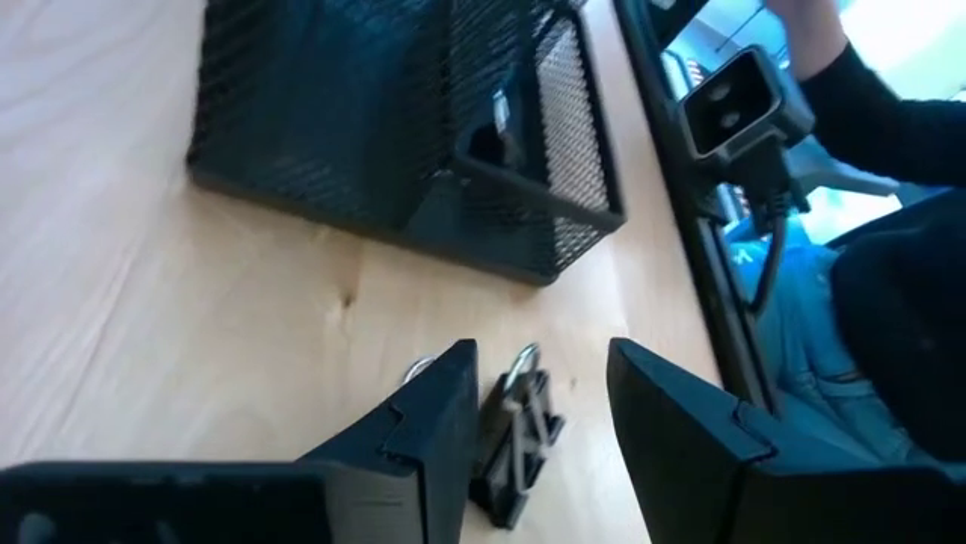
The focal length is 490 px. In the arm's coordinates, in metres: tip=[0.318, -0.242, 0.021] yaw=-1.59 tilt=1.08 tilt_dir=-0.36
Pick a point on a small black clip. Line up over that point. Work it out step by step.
Small black clip: at (521, 425)
Going straight down, the gripper lands at: (486, 392)
Offset right in the image ≈ 0.008 m
Offset up in the image ≈ -0.008 m
Image right, in the arm's axes = (cos(yaw), sin(yaw)) = (cos(-1.59), sin(-1.59)) = (-0.019, -1.000)
Image up, in the arm's axes = (-sin(yaw), cos(yaw)) = (1.000, -0.019)
Move = offset right × image right + offset up × image up = 0.008 × (-0.019, -1.000) + (-0.008) × (1.000, -0.019) = (-0.008, -0.008) m
Target = tip + move = (0.318, -0.242) + (-0.008, -0.008) = (0.310, -0.250) m
Distance to move = √((-0.008)² + (-0.008)²) = 0.011 m
Lined up already (within 0.02 m)? 0.011 < 0.02, so yes
